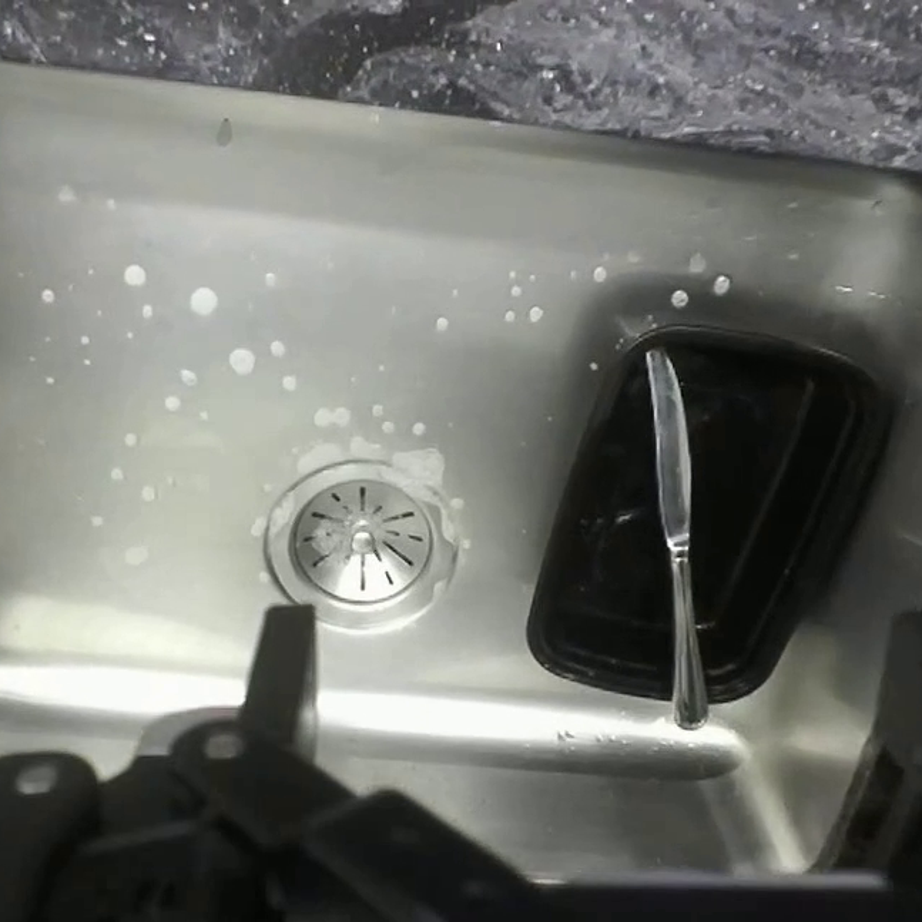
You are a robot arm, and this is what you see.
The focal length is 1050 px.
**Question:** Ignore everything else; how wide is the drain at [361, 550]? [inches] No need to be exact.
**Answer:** Approximately 4 in.

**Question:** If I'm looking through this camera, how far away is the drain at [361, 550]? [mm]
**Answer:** Approximately 639 mm.

